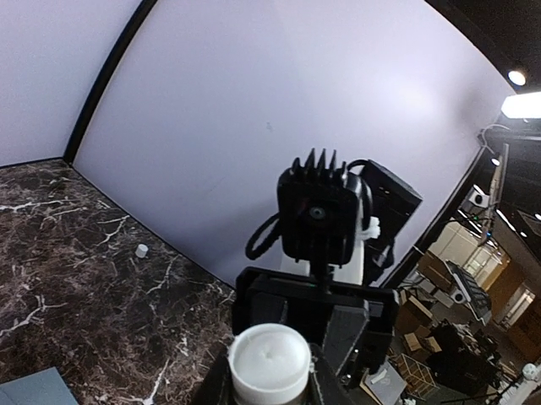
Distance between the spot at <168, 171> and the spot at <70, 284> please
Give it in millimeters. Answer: 420 millimeters
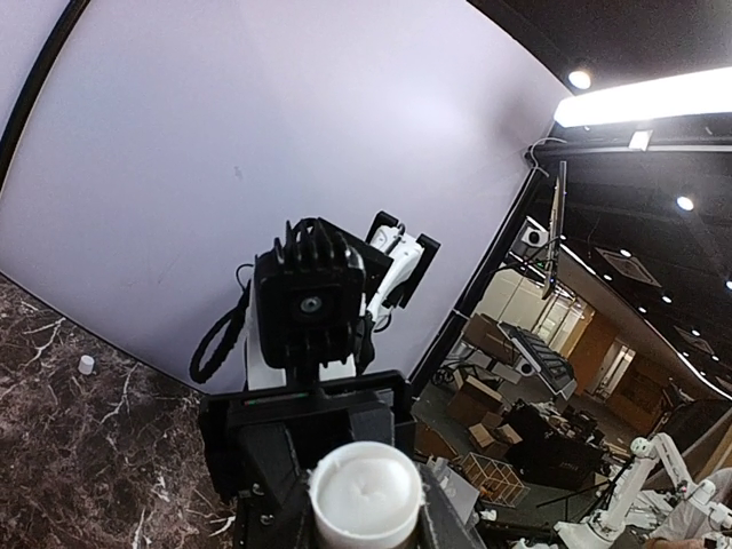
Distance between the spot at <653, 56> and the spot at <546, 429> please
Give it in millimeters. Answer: 2983 millimeters
